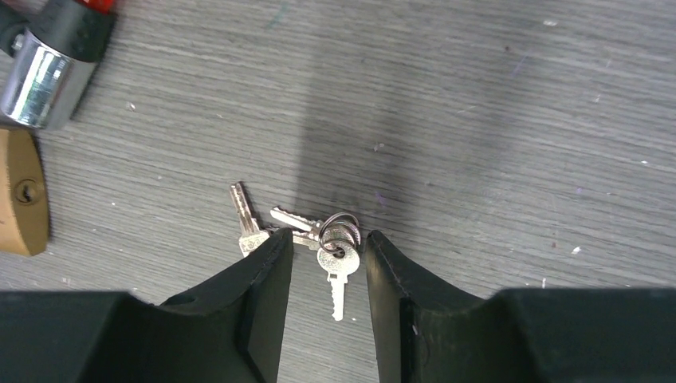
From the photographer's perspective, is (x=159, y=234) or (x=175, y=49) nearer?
(x=175, y=49)

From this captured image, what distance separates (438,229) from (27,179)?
0.20m

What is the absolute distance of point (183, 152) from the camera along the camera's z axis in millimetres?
163

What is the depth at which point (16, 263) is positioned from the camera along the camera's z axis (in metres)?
0.20

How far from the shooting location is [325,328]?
17.5 centimetres

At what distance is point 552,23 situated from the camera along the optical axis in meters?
0.12

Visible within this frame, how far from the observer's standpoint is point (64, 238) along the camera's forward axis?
0.19 m

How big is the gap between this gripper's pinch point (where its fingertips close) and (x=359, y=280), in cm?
3.2

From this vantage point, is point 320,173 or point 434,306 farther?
point 320,173

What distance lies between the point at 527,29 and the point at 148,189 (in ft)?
0.59

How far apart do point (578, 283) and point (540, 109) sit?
0.08 meters

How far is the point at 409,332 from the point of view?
0.206ft

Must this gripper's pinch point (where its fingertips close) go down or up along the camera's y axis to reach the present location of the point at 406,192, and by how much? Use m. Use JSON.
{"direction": "up", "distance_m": 0.019}

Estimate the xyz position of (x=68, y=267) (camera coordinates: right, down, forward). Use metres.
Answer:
(-0.151, 0.041, 0.194)

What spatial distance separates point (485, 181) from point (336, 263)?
74 millimetres

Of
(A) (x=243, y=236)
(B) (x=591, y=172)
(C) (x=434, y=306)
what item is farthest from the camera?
(A) (x=243, y=236)

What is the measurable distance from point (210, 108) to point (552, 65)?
140mm

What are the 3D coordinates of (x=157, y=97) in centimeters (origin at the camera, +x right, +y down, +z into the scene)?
(-8.1, -4.5, 15.8)

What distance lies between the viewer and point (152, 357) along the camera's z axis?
0.04 m

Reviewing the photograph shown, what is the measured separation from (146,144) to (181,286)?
0.08m

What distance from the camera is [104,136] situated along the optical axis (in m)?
0.17

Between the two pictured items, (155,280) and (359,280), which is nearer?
(359,280)

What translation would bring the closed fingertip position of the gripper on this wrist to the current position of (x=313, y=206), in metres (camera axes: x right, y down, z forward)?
(-0.006, -0.013, 0.010)

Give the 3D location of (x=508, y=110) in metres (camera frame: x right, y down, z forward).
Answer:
(0.069, -0.033, 0.135)

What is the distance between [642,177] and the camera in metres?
0.13

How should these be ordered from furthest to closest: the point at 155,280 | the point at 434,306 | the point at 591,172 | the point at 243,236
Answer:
the point at 155,280 → the point at 243,236 → the point at 591,172 → the point at 434,306

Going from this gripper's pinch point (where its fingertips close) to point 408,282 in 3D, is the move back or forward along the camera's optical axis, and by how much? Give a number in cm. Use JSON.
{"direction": "back", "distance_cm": 6.3}
